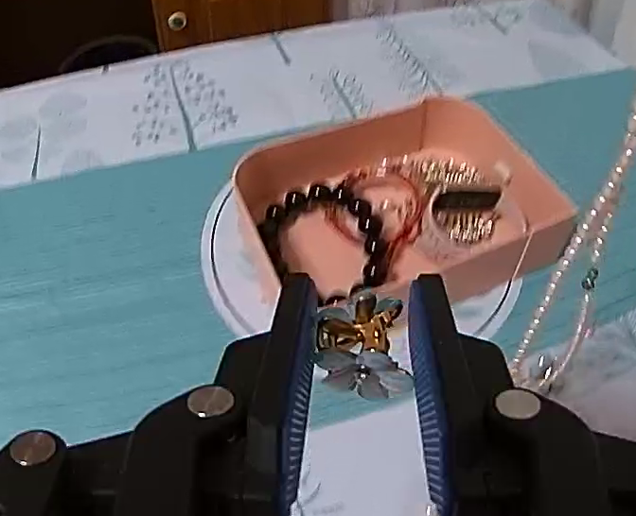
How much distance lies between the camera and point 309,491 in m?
0.271

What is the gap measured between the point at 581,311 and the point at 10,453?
0.320 m

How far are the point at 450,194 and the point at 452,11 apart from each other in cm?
30.3

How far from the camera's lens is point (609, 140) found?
425mm

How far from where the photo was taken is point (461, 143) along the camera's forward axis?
1.308 ft

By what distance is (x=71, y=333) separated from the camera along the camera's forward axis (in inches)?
12.76

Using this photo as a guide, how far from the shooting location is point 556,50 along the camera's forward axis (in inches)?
19.97

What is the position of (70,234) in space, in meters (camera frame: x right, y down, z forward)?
(-0.167, -0.010, 0.370)

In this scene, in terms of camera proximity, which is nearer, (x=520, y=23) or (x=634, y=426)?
(x=634, y=426)

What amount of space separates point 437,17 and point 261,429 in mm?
550

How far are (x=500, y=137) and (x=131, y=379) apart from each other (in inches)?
10.68

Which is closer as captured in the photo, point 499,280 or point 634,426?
point 634,426

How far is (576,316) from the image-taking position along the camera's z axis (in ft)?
1.073

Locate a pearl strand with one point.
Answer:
(617, 182)

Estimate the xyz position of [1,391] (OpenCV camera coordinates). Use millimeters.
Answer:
(-182, 85, 297)

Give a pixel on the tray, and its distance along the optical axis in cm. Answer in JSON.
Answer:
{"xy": [532, 190], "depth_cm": 34.9}

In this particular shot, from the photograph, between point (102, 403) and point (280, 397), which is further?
point (102, 403)

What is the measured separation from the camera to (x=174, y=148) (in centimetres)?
42.4

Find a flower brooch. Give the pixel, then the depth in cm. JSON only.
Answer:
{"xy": [363, 341], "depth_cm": 12.7}

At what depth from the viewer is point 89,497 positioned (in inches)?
2.86
